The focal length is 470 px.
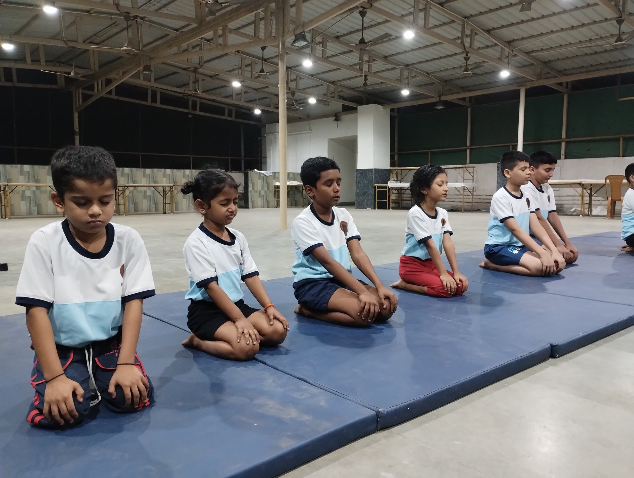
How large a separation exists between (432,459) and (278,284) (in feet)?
7.33

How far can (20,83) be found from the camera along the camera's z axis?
43.6 feet

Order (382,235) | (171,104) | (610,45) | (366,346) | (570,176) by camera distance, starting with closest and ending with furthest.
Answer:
(366,346)
(382,235)
(610,45)
(570,176)
(171,104)

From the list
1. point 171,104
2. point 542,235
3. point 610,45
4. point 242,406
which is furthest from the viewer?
point 171,104

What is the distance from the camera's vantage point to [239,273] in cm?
204

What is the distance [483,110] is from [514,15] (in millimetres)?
5882

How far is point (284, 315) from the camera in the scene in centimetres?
255

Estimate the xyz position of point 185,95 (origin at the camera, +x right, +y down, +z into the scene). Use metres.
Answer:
(-4.63, -5.04, 16.41)

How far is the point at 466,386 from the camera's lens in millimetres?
1640

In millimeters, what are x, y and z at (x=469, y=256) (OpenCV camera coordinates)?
(1520, 173, 4652)

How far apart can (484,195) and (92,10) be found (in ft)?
38.7

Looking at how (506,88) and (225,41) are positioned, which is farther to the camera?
(506,88)

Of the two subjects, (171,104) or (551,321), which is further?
(171,104)

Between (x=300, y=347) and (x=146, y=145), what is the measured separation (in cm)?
1540

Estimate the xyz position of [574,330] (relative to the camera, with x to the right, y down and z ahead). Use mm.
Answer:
(1223, 434, 2217)

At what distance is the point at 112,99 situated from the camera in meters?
14.9

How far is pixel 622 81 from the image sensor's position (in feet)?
40.7

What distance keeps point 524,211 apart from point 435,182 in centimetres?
126

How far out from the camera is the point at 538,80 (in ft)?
40.7

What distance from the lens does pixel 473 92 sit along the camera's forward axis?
13.9 meters

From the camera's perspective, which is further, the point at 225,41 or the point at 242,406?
the point at 225,41

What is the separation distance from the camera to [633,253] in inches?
185

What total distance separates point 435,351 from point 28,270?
1507 mm
